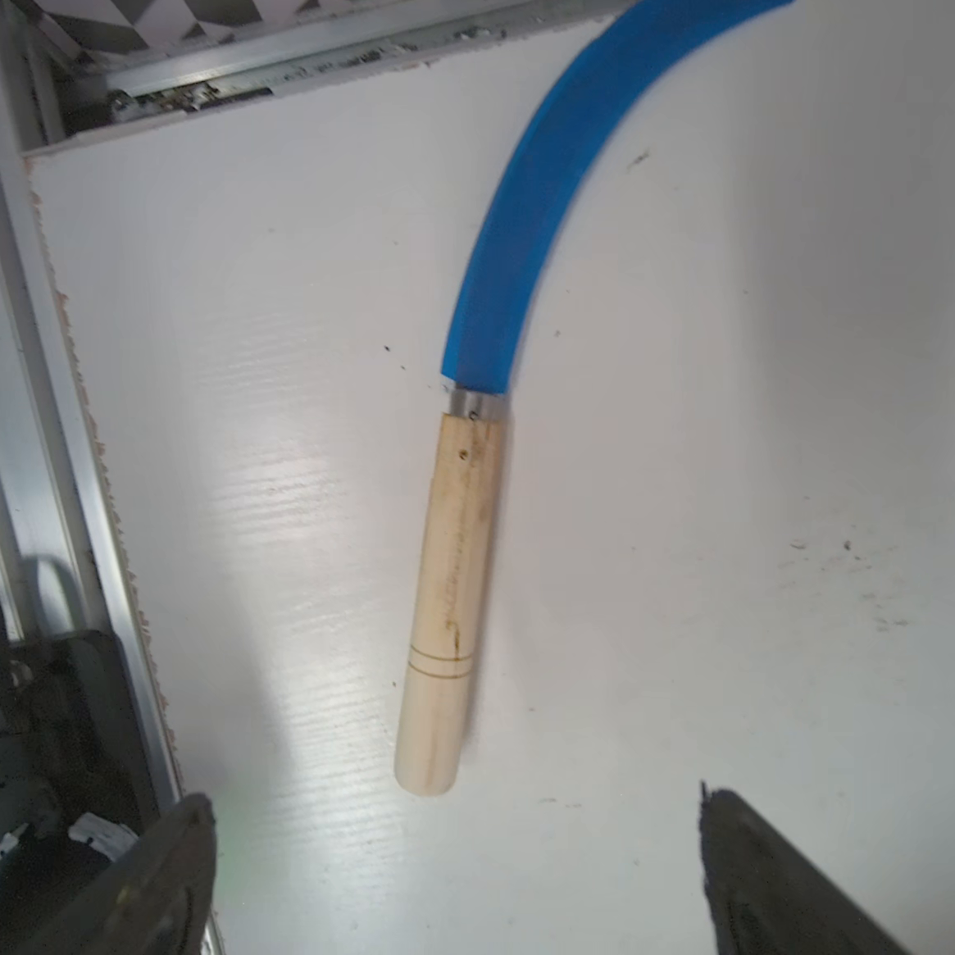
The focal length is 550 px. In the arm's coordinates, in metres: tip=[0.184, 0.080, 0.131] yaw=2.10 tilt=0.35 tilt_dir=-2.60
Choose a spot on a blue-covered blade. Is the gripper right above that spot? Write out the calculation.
Blue-covered blade: pixel (685, 14)
Where the gripper would land: (426, 610)
Error right in the image ~ 0.085 m
Error up in the image ~ 0.188 m
Image right, in the arm's axes = (cos(yaw), sin(yaw)) = (cos(2.10), sin(2.10)) = (-0.505, 0.863)
Image up, in the arm's axes = (-sin(yaw), cos(yaw)) = (-0.863, -0.505)
Move = error right * image right + error up * image up = 0.085 * (-0.505, 0.863) + 0.188 * (-0.863, -0.505) = (-0.205, -0.022) m
New position = tip + move = (0.184, 0.080) + (-0.205, -0.022) = (-0.021, 0.058) m
Distance to move = sqrt((-0.205)**2 + (-0.022)**2) = 0.206 m
Lined up (within 0.02 m)? 0.206 >= 0.02, so no
